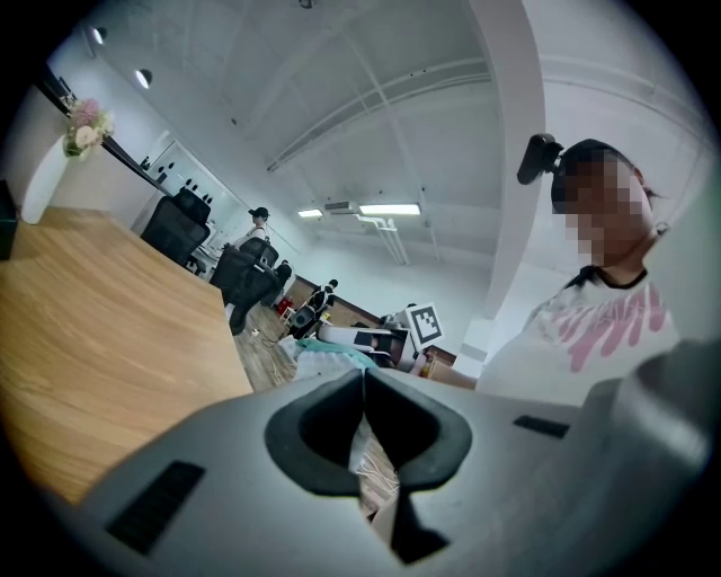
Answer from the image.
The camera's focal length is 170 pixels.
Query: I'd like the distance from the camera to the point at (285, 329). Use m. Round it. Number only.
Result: 3.8
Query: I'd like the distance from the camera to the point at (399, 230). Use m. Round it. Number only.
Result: 3.5
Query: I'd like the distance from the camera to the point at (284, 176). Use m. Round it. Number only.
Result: 4.3
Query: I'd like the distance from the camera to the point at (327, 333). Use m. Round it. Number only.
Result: 0.2
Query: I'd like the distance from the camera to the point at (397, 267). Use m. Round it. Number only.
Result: 3.9
